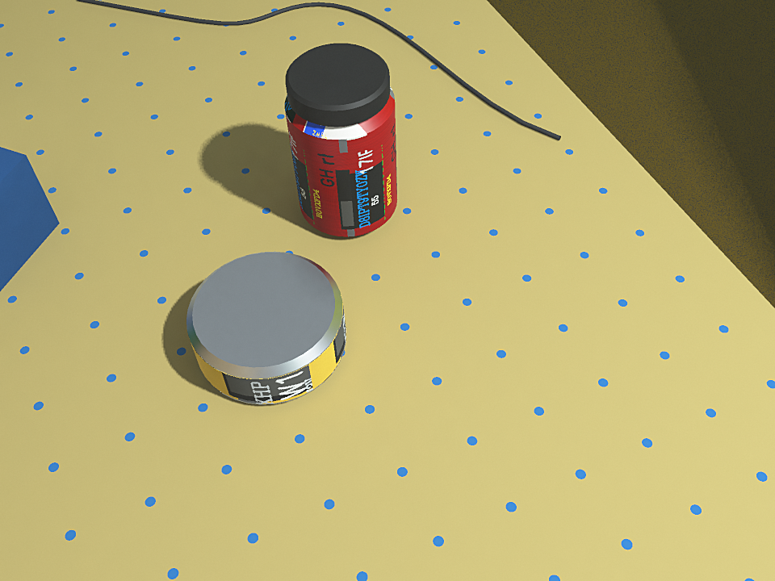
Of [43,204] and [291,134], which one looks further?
[43,204]

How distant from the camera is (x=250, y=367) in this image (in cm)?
43.9

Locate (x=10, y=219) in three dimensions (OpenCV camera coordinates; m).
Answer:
(-0.223, -0.042, 0.508)

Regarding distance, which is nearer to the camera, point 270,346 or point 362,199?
point 270,346

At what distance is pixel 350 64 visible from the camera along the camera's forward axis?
473 millimetres

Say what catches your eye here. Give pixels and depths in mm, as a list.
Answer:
- can [267, 327]: 454 mm

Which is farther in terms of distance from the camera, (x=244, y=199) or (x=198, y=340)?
(x=244, y=199)

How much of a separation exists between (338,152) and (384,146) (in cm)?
2.9

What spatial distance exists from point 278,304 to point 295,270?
25 millimetres

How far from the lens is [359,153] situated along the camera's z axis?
477 millimetres

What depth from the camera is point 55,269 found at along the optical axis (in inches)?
20.79

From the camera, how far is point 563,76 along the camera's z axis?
5.970 feet

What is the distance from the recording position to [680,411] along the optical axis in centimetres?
45.7

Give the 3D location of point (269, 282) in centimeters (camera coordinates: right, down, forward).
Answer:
(-6.5, -0.4, 47.2)

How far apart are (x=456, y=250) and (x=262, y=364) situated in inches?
5.99

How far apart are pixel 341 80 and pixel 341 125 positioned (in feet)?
0.084

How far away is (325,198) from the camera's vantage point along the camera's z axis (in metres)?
0.506

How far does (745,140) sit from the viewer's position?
1.685 meters
